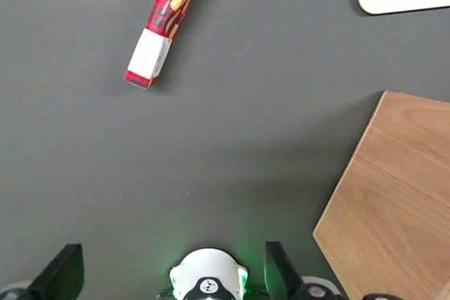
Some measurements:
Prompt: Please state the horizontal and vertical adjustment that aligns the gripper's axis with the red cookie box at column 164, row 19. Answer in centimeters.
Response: left: 3.4 cm and up: 19.2 cm

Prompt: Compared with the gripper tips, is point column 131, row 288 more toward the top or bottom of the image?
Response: bottom

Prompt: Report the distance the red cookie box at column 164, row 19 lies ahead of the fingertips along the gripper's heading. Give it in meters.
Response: around 0.363 m

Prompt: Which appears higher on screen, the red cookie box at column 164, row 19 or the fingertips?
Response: the red cookie box at column 164, row 19

